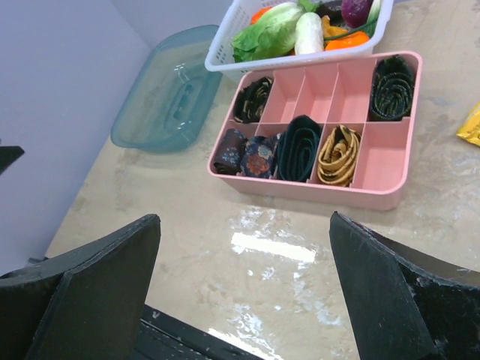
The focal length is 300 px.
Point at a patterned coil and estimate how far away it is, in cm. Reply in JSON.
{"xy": [253, 99], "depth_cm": 56.7}
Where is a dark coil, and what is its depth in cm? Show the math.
Position in the image: (300, 148)
Endpoints: (277, 143), (316, 153)
Size in pixels = √((316 - 277)² + (153 - 143)²) = 40 px
Physical size ≈ 6.0 cm
Distance from the camera = focal length × physical size / size in pixels = 300 × 6.0 / 40 = 45.0 cm
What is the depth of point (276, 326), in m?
0.423
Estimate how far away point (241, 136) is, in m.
0.494
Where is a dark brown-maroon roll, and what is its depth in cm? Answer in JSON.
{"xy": [229, 150], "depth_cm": 48.4}
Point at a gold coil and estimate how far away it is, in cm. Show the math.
Position in the image: (337, 155)
Endpoints: (319, 152), (356, 159)
Size in pixels = √((356 - 319)² + (159 - 152)²) = 38 px
Physical size ≈ 5.3 cm
Distance from the camera = focal length × physical size / size in pixels = 300 × 5.3 / 38 = 41.8 cm
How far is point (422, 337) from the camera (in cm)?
7.1
